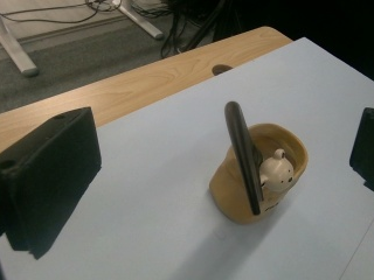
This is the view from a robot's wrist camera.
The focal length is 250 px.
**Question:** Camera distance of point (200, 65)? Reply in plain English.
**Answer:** Approximately 18.3 in.

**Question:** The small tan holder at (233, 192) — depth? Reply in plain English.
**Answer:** About 9.3 in from the camera.

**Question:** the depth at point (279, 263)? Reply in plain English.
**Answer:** Point (279, 263) sits about 9.6 in away.

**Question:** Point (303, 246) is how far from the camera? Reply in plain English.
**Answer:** It's about 10.1 in away.

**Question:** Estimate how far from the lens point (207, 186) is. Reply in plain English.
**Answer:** Estimated at 11.3 in.

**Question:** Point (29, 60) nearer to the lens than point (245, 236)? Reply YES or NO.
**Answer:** NO

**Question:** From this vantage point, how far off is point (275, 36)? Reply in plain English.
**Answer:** 23.2 in from the camera.

